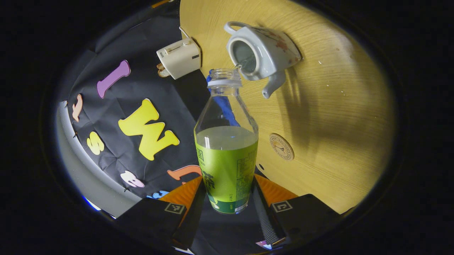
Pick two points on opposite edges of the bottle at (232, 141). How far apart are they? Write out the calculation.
Physical span ≈ 5.2 cm
Opposite edges: (195, 141), (257, 141)
Span in pixels = 257 - 195 = 62 px
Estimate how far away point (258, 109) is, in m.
0.297
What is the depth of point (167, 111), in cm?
55.1
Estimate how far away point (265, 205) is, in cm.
6.7
